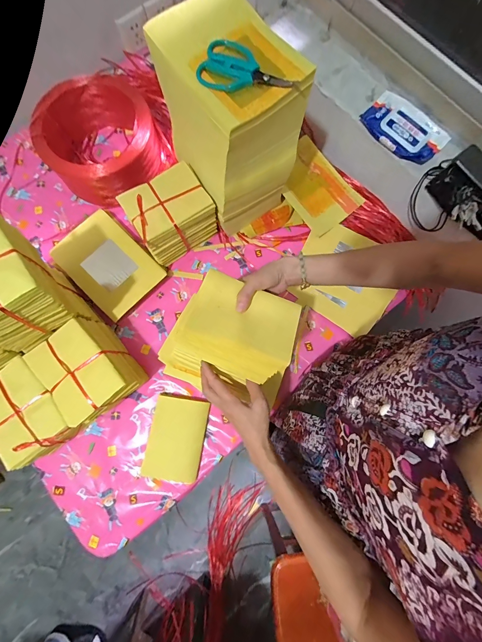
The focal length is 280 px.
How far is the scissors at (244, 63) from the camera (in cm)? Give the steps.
Opposite edges: (209, 44), (293, 87)
Physical span parallel to the image plane: about 14.5 cm
Span in pixels = sqrt((293 - 209)^2 + (87 - 44)^2) = 94 px
Depth = focal length * physical span / span in pixels = 280 * 14.5 / 94 = 43.2 cm
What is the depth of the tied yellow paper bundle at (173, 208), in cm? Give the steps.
Opposite edges: (156, 176), (199, 245)
Physical span parallel to the image plane: about 18.6 cm
Span in pixels = sqrt((199 - 156)^2 + (245 - 176)^2) = 81 px
Depth = focal length * physical span / span in pixels = 280 * 18.6 / 81 = 64.3 cm
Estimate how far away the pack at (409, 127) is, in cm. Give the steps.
Opposite edges: (372, 104), (433, 156)
Physical span parallel to the image plane: about 17.0 cm
Span in pixels = sqrt((433 - 372)^2 + (156 - 104)^2) = 80 px
Depth = focal length * physical span / span in pixels = 280 * 17.0 / 80 = 59.5 cm
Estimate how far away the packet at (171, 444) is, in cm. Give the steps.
Opposite edges: (182, 396), (167, 481)
Physical span parallel to the image plane: about 18.6 cm
Span in pixels = sqrt((182 - 167)^2 + (481 - 396)^2) = 86 px
Depth = focal length * physical span / span in pixels = 280 * 18.6 / 86 = 60.6 cm
